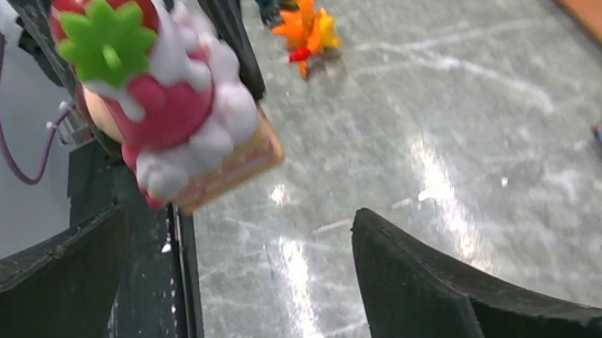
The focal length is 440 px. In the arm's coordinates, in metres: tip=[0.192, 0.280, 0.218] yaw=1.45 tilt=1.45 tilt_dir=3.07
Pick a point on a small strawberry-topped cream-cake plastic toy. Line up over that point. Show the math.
Small strawberry-topped cream-cake plastic toy: pixel (162, 91)
Spot straight below the gripper: (236, 216)
Error right in the picture: about 0.011 m (measured parallel to the ground, though from here the point appears left of the landing spot)
Error up in the picture: about 0.000 m
Picture right, in the arm's axes = (cos(yaw), sin(yaw)) = (cos(1.45), sin(1.45)) = (0.121, 0.993)
Picture up, in the arm's axes = (-sin(yaw), cos(yaw)) = (-0.993, 0.121)
Move = error right * picture right + error up * picture up = 0.011 * (0.121, 0.993) + 0.000 * (-0.993, 0.121) = (0.001, 0.011) m
Target = tip + move = (0.192, 0.280) + (0.001, 0.011) = (0.193, 0.291) m
Distance to move = sqrt(0.001^2 + 0.011^2) = 0.011 m
Lined up already (within 0.02 m)? 0.011 < 0.02, so yes
